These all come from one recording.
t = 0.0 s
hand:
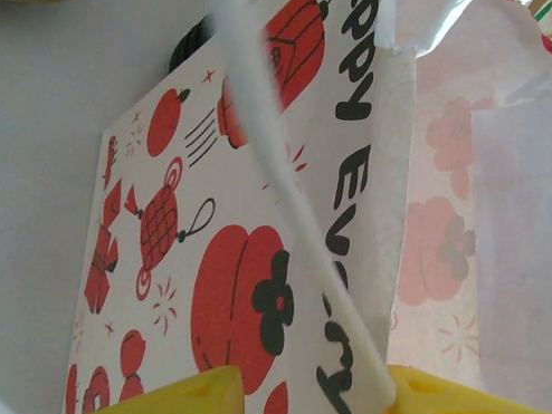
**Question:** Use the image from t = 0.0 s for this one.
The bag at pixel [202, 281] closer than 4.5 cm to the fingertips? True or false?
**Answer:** false

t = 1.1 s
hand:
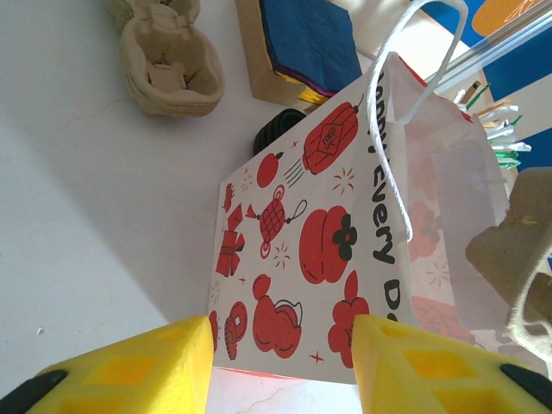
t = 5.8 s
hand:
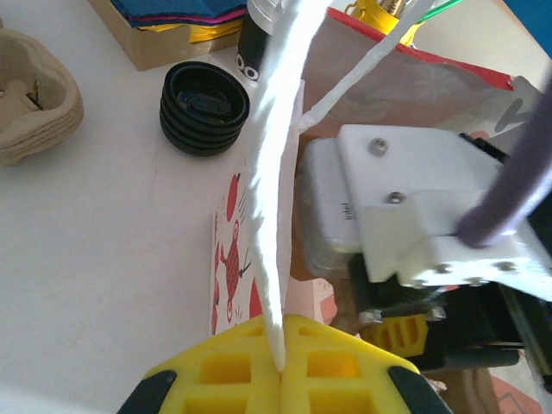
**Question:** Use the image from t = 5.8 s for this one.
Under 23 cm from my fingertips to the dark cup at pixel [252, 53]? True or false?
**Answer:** false

